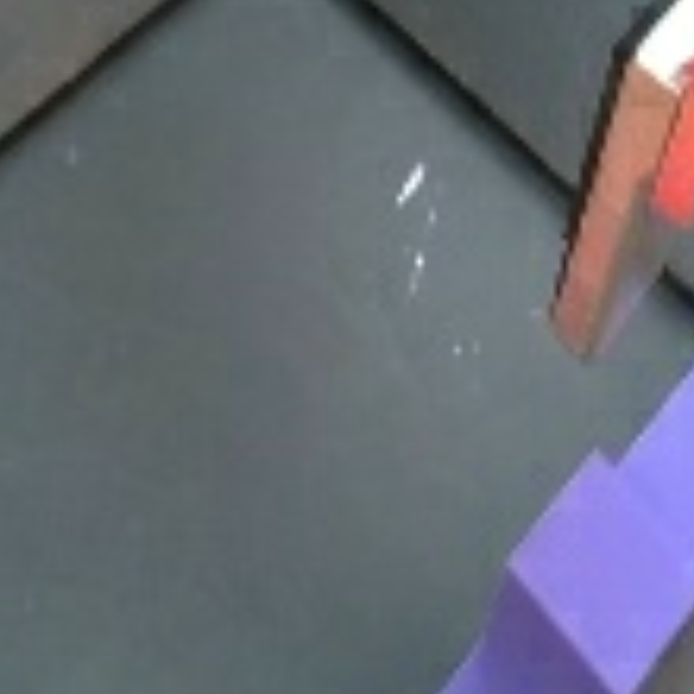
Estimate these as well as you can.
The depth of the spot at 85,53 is 39.4cm.
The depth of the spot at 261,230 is 36.7cm.
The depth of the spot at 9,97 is 37.7cm.
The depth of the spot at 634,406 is 34.2cm.
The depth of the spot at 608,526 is 21.0cm.
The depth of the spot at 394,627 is 30.6cm.
